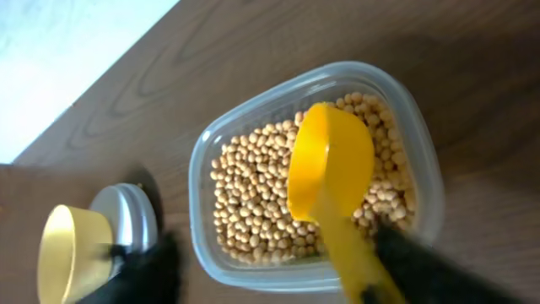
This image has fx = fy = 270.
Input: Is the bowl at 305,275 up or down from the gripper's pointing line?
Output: Down
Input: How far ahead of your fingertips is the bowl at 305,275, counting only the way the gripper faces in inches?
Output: About 1.3 inches
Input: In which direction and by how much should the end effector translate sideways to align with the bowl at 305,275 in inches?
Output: 0.8 inches to the right
